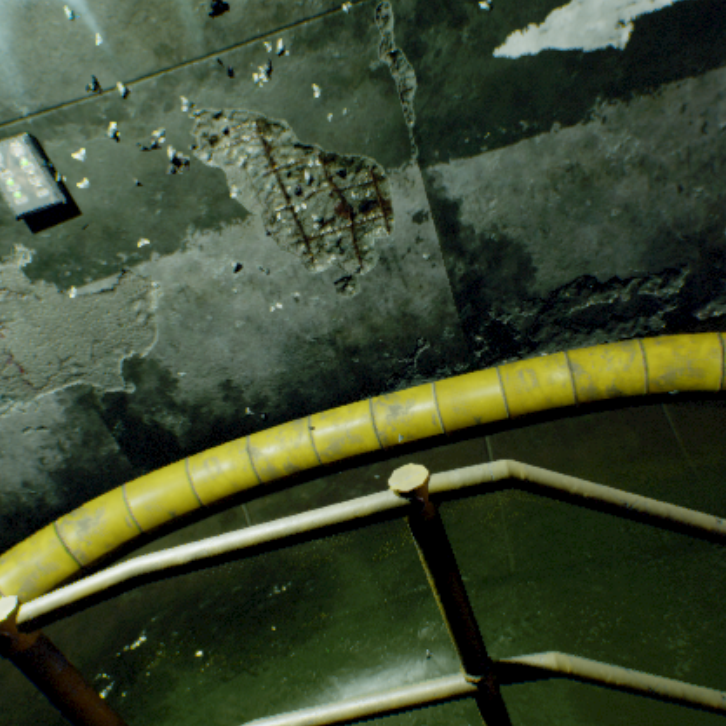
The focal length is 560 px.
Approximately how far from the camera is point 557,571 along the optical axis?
3.22 meters

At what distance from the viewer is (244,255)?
12.9 ft

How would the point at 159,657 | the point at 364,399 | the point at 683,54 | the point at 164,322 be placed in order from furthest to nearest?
the point at 364,399, the point at 164,322, the point at 159,657, the point at 683,54

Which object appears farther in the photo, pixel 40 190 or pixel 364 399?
pixel 364 399

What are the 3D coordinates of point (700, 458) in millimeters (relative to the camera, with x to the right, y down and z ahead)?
(2205, 628, 3456)

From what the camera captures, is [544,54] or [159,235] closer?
[544,54]

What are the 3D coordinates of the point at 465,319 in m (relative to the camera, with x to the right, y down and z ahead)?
(0.78, -0.31, 4.13)

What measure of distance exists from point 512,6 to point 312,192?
1.58m

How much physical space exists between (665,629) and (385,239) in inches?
114

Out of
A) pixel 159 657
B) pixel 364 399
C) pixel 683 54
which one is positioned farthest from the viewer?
pixel 364 399

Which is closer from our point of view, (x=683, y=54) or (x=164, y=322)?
(x=683, y=54)

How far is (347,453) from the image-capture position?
13.5ft

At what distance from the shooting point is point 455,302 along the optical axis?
407cm

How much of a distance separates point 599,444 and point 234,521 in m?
2.76

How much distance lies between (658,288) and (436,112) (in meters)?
1.97

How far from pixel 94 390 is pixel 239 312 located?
117cm

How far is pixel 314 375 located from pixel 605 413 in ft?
7.18

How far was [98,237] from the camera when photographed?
148 inches

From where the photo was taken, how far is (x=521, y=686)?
2735mm

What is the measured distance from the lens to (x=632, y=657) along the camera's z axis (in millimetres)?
2670

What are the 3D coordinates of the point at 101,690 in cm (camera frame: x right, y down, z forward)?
(-162, 205, 348)

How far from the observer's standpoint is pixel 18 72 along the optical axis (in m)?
3.27

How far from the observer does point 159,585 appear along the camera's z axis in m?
4.02
